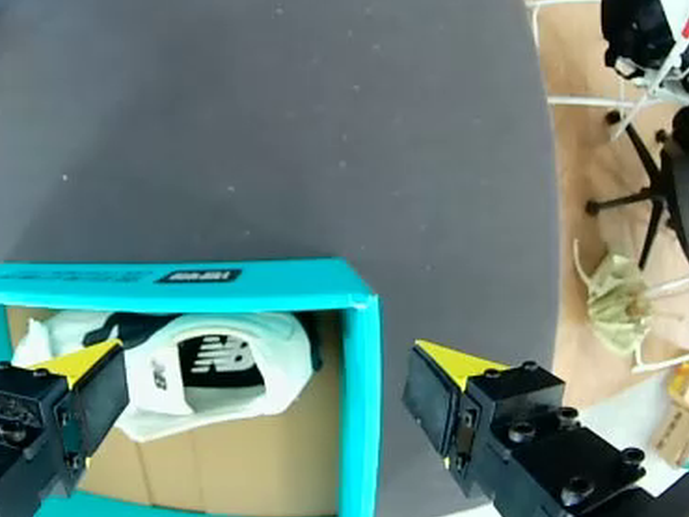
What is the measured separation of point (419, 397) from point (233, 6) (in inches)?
14.12

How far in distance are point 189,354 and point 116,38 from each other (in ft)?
1.013

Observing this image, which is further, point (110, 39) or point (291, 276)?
point (110, 39)

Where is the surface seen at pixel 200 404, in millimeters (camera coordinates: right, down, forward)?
(-100, 110, 261)

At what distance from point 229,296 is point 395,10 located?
305 millimetres

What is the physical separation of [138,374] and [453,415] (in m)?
0.229

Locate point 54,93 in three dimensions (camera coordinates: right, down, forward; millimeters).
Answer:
(-287, -160, 291)

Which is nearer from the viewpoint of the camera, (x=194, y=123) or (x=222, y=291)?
(x=222, y=291)

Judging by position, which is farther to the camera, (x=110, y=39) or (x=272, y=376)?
(x=110, y=39)

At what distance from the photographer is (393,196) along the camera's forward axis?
0.345 m

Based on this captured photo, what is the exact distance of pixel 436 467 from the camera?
15.35 inches

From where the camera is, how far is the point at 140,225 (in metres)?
0.321

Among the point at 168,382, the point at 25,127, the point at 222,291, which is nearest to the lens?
the point at 222,291

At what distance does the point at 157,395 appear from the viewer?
0.241 meters

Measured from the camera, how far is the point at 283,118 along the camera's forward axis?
0.325m

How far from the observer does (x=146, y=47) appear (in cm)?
29.8

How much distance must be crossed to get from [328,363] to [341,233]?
120 mm

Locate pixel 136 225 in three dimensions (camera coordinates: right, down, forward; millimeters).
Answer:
(-187, -26, 321)

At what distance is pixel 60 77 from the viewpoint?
289 millimetres

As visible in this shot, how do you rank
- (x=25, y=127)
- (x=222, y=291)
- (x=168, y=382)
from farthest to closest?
(x=25, y=127)
(x=168, y=382)
(x=222, y=291)

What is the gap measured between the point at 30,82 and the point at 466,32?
18.16 inches

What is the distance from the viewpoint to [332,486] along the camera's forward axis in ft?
1.224

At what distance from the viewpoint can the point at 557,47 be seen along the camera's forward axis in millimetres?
1128
